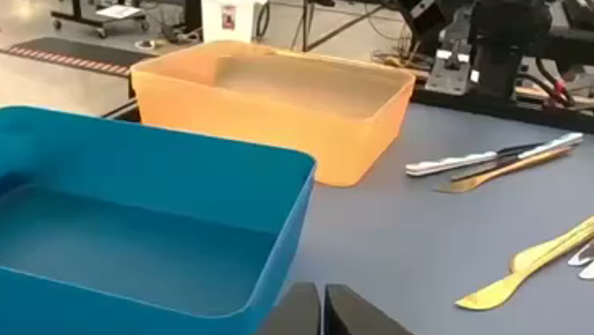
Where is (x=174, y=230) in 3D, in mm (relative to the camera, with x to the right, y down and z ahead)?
(-92, 47, 386)

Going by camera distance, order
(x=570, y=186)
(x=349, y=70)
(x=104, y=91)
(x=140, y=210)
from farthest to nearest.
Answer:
(x=104, y=91)
(x=349, y=70)
(x=570, y=186)
(x=140, y=210)

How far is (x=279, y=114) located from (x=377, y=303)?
202 mm

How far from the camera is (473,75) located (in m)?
0.716

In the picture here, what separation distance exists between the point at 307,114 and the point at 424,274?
0.563 ft

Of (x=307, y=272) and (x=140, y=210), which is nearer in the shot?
(x=307, y=272)

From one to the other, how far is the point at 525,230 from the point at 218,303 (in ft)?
0.869

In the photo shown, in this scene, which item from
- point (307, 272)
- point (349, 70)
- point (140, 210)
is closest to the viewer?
point (307, 272)

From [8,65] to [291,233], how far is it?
3876mm

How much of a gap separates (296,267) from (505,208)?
21.3cm

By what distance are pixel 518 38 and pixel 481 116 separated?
0.100m

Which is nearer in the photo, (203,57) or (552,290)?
(552,290)

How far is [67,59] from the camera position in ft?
12.390

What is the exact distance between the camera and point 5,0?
522.3 centimetres

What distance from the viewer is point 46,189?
1.378 feet

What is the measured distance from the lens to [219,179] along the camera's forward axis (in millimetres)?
388

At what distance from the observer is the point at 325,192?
464mm

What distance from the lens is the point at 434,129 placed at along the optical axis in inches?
24.77

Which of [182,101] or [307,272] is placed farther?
[182,101]

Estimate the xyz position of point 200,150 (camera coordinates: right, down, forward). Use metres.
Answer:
(-0.071, -0.012, 0.384)

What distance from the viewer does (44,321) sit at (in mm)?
235

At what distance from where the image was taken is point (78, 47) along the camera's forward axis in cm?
404.2

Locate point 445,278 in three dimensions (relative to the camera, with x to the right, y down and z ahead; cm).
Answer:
(10.2, 7.7, 36.3)
